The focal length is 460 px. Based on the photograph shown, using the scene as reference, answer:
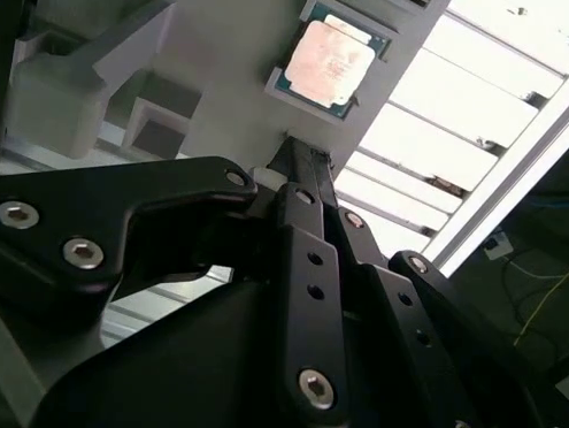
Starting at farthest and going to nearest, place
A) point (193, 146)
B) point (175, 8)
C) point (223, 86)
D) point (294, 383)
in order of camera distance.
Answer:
point (193, 146) > point (223, 86) > point (175, 8) > point (294, 383)

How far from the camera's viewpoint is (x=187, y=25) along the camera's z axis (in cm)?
26.3

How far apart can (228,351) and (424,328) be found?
39 millimetres

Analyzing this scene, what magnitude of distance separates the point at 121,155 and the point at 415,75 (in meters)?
0.209

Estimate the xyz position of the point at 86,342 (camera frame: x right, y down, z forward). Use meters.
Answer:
(-0.031, 0.020, 0.070)

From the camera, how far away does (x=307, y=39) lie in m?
0.254

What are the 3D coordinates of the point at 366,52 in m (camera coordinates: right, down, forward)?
(0.047, -0.093, 0.258)

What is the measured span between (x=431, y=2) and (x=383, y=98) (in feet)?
0.201

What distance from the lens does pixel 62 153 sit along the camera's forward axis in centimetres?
15.9

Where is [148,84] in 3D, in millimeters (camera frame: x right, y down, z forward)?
(-84, -80, 274)

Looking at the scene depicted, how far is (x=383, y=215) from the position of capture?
1.150 feet

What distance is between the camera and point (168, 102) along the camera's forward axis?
26.2 centimetres

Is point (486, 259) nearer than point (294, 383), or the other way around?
point (294, 383)

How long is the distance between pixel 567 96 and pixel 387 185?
0.416 ft

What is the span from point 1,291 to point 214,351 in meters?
0.033

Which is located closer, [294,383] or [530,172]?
[294,383]

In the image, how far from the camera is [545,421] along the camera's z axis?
8.3cm

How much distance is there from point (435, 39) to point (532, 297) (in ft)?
4.810

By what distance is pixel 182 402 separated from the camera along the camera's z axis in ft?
0.202

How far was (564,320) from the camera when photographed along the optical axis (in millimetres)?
1559

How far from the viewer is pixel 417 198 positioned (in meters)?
0.341

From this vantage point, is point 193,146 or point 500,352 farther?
point 193,146

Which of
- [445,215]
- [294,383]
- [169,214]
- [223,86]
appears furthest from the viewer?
[445,215]
